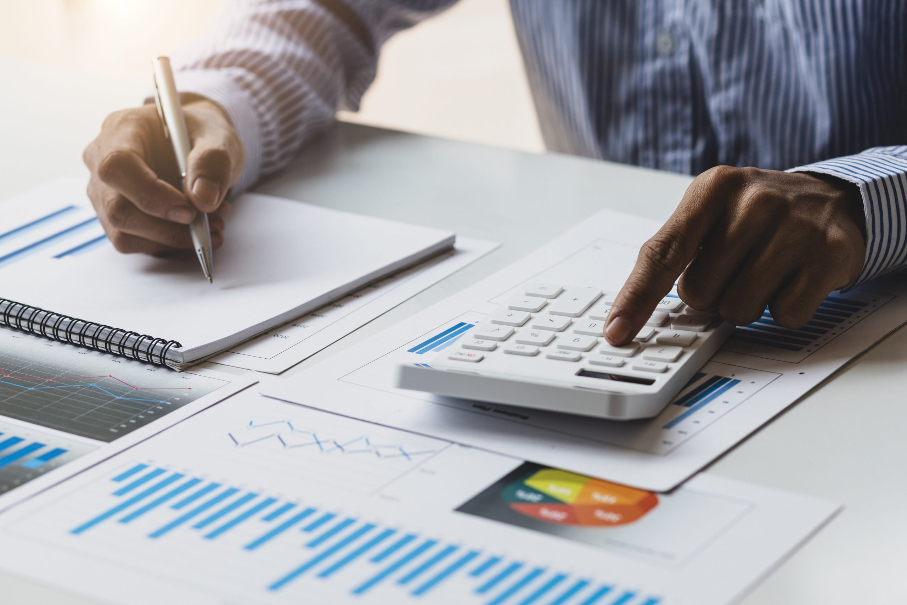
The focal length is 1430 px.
Width across the white pen @ (181, 153), please. No need to be exact. Roughly 10 millimeters.
What depth would a depth sensor at the camera report for the white paper document @ (348, 311)? No need to be exact. Around 755 millimeters.
What would a ruler say the white pen @ (181, 153) is, lengthwise? No need to be exact. Roughly 137 millimeters at its longest.
How far off is the white pen @ (181, 153) from whoever took this picture? No need to be exact. Close to 833 millimeters.
Please estimate the real-world length of the white calculator @ (572, 357), taking its longest visible dimension. No need to be exact. around 151 millimeters
Could you tell me how long the calculator keypad @ (580, 332) is in the real world? No need to be exact. About 111 millimeters, I think.
